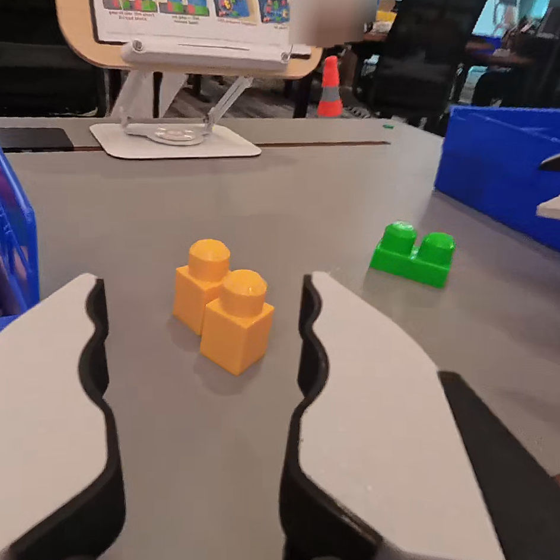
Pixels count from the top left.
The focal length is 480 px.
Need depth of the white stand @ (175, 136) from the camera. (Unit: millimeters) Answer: 694 millimeters
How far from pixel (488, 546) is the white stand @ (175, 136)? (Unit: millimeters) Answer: 699 millimeters
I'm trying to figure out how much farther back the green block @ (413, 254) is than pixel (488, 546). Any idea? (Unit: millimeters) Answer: 387 millimeters
